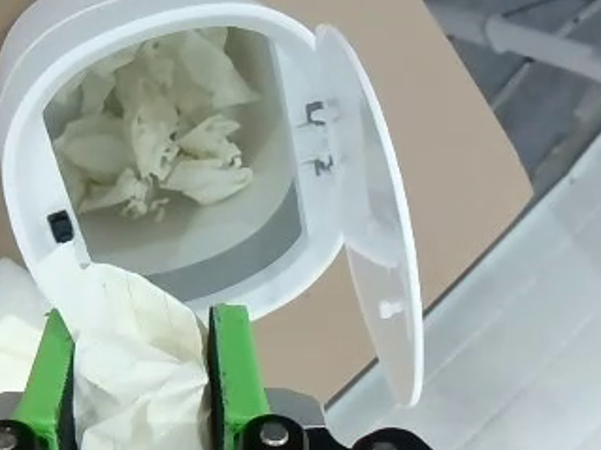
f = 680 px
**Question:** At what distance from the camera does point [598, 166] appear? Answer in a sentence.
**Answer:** The camera is separated from point [598, 166] by 172.9 centimeters.

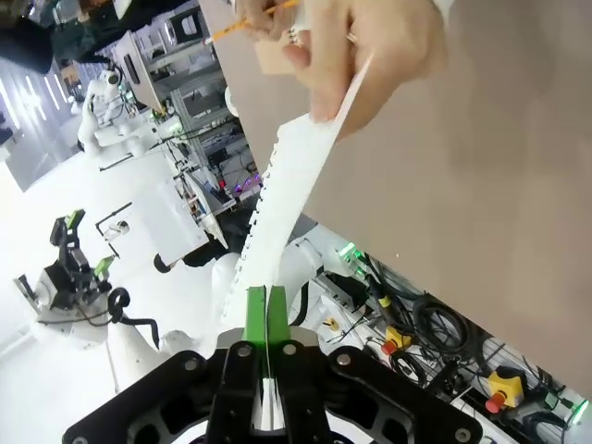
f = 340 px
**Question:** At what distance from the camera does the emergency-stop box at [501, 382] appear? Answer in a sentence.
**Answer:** The camera is separated from the emergency-stop box at [501, 382] by 58.9 centimeters.

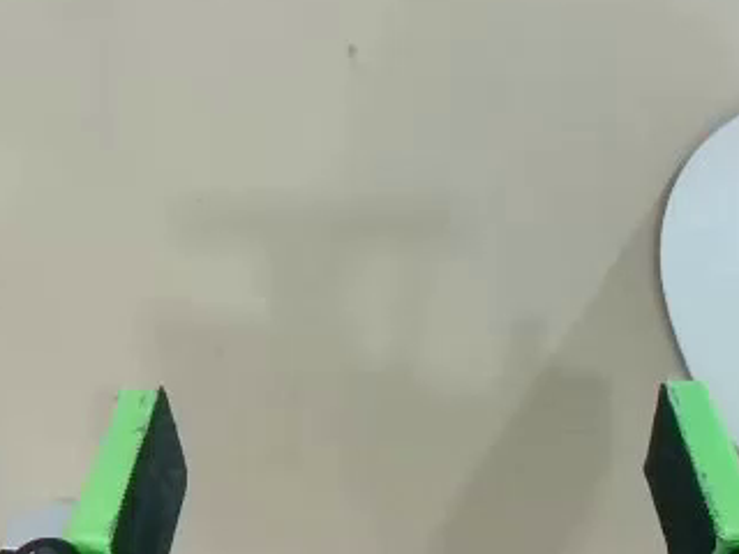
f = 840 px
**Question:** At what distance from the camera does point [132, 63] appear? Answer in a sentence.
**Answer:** The camera is separated from point [132, 63] by 24.4 centimeters.

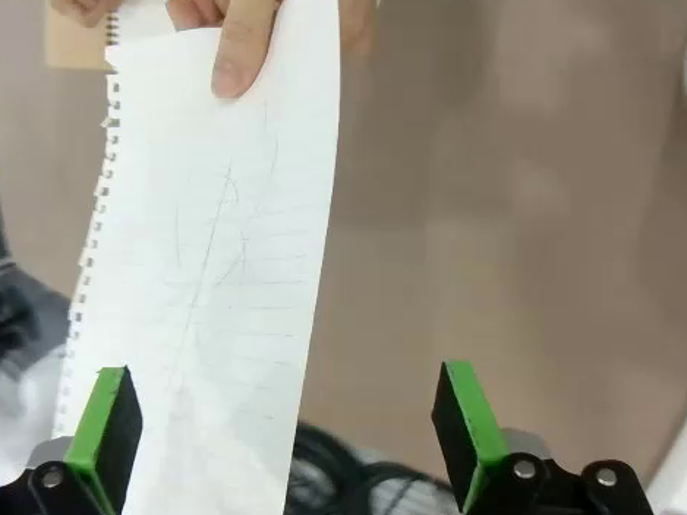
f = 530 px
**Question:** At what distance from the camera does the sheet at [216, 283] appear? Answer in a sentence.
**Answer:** The camera is separated from the sheet at [216, 283] by 18.1 centimeters.

